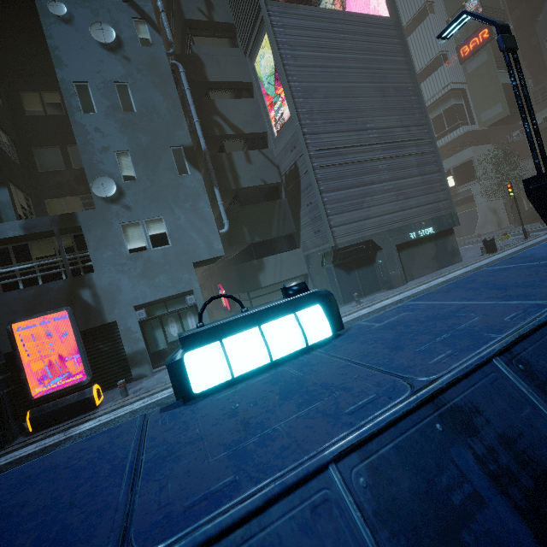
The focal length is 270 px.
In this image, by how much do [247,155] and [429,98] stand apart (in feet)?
105

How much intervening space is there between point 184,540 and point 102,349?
39.1ft

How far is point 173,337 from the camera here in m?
11.8

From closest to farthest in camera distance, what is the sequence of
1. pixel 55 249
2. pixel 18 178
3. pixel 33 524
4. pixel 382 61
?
pixel 33 524, pixel 55 249, pixel 18 178, pixel 382 61

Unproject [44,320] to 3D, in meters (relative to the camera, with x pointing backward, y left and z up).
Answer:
(-9.92, 8.33, -1.69)

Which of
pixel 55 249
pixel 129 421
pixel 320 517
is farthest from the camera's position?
pixel 55 249

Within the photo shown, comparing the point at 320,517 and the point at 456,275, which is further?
the point at 456,275

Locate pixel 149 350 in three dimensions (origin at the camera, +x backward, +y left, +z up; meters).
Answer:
(-11.38, 5.17, -3.22)

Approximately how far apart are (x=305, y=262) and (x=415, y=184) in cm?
771

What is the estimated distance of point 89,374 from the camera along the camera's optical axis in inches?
348

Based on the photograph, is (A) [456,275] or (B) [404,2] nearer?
(A) [456,275]

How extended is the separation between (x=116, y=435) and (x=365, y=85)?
1844 centimetres

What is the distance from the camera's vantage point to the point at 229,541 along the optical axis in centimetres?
77

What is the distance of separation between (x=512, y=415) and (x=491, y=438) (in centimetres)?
16

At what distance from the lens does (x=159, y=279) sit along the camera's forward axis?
37.7ft

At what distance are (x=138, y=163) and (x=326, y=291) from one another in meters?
12.3

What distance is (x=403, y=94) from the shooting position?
16.0 meters

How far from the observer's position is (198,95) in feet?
51.3

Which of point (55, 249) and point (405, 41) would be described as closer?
point (55, 249)

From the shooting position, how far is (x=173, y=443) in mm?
1298

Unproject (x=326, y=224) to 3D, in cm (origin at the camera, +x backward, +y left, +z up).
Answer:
(-1290, -248, 232)

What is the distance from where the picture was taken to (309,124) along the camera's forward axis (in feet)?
43.7

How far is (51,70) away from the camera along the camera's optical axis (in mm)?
14352
